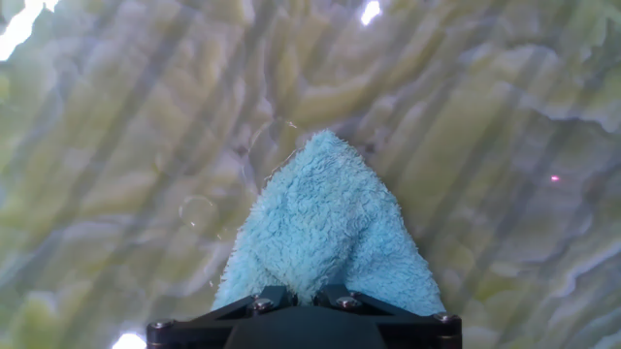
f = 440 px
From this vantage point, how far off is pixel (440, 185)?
It's roughly 0.278 meters from the lens.
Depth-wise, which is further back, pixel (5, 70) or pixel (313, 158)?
That would be pixel (5, 70).
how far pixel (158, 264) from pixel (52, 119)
About 0.106 meters apart.
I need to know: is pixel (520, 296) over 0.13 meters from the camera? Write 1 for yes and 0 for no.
1
